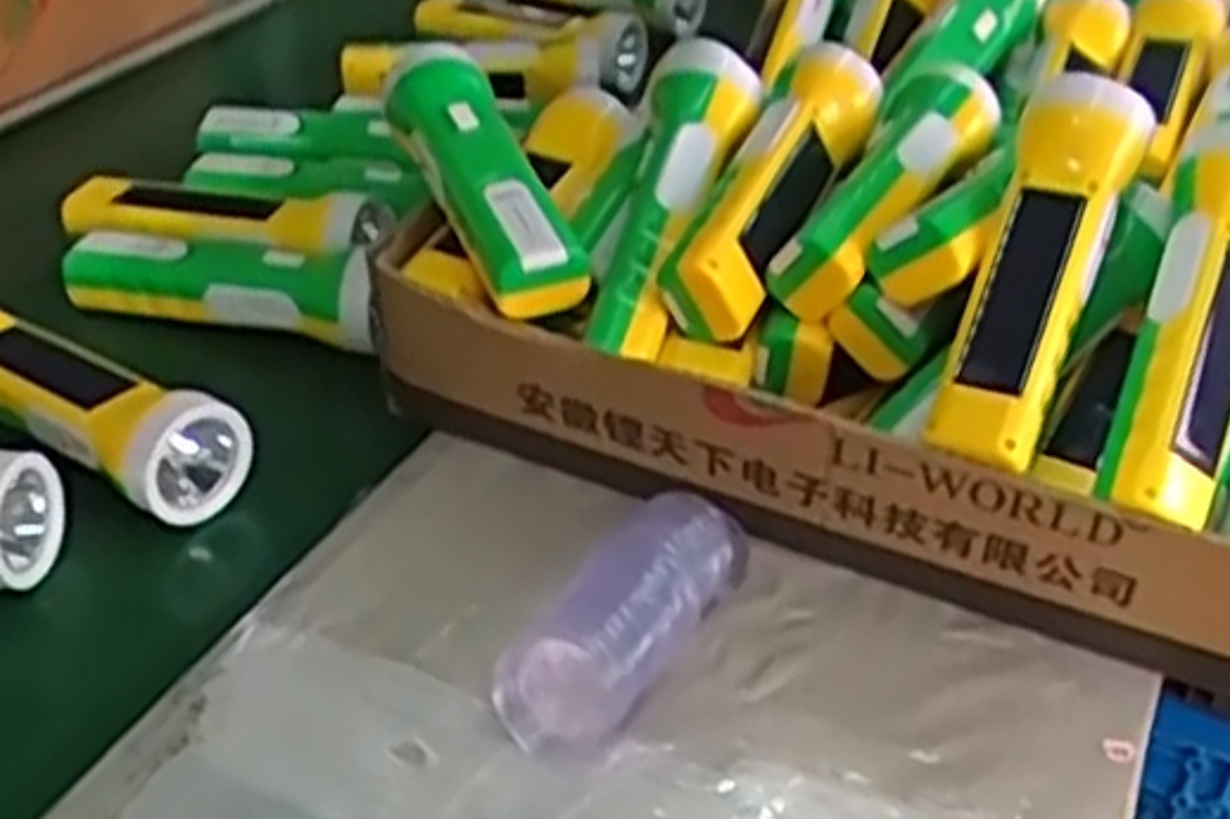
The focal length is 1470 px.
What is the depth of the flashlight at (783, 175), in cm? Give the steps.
Endpoints: (856, 52), (683, 332)
True size ≈ 14.7 cm
Size in pixels = √((856 - 683)² + (332 - 52)²) = 329 px
Distance = focal length × true size / size in pixels = 1470 × 14.7 / 329 = 65.7 cm
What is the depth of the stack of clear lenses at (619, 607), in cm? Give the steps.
Endpoints: (722, 509), (515, 742)
True size ≈ 12.0 cm
Size in pixels = √((722 - 515)² + (742 - 509)²) = 312 px
Distance = focal length × true size / size in pixels = 1470 × 12.0 / 312 = 56.5 cm
